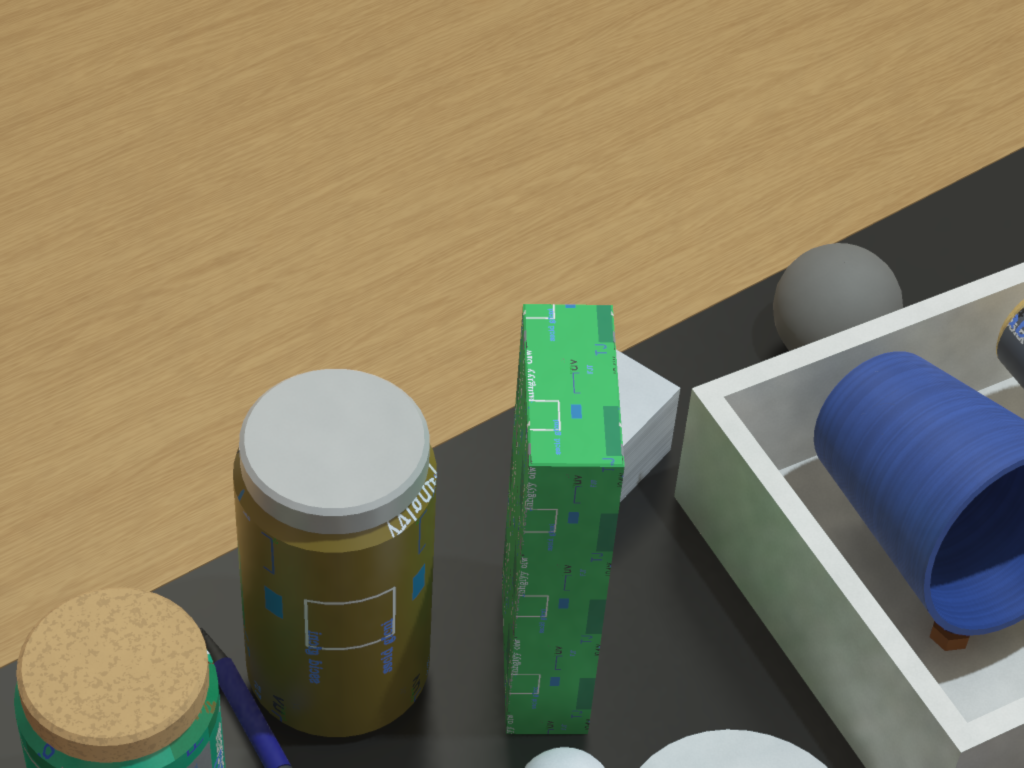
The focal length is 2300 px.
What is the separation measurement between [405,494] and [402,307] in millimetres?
1258

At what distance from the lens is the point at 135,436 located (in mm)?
1980

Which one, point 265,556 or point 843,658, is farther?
point 843,658

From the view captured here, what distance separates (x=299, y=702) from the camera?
924 mm

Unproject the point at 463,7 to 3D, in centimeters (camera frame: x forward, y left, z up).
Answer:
(237.0, 5.0, 38.9)

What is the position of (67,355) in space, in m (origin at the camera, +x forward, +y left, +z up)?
(2.036, 0.394, 0.025)

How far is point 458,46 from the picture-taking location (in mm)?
2330

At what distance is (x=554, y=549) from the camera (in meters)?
0.854

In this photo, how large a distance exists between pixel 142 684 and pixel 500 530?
0.243 metres

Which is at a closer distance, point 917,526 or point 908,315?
point 917,526

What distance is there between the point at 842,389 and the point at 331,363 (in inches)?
43.73

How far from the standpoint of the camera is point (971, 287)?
1.027 m

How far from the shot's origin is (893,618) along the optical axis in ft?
3.264

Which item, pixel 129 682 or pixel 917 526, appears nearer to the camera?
pixel 129 682

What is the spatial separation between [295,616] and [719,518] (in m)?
0.213

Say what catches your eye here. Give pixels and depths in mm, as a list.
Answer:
- box [560, 515]: 838 mm
- cup [923, 479]: 919 mm

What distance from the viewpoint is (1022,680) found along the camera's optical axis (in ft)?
3.205

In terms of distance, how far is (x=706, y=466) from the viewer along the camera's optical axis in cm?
99.3
